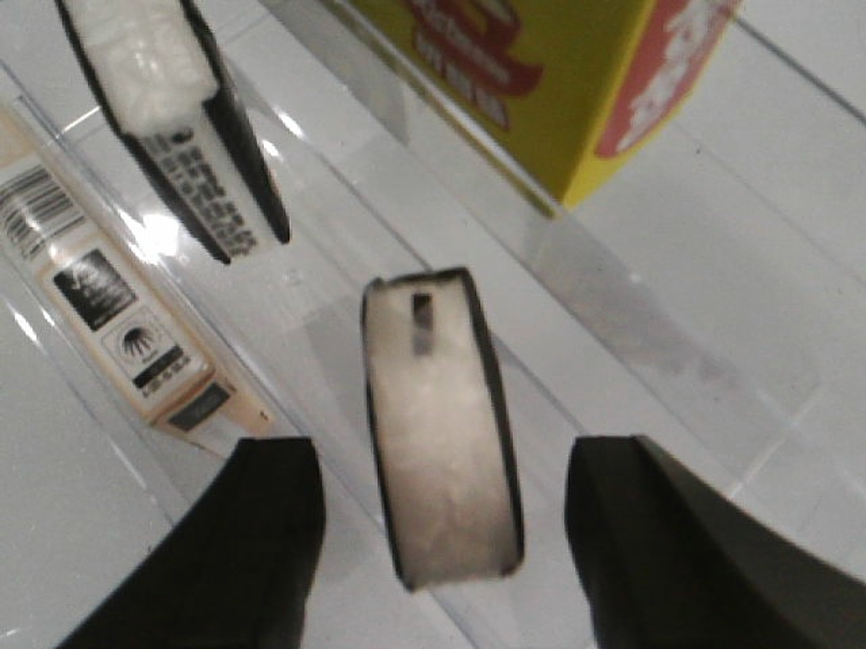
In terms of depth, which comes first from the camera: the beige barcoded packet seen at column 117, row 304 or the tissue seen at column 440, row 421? the tissue
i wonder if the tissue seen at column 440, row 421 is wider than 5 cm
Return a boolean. false
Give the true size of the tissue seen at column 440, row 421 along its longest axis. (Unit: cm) 5.5 cm
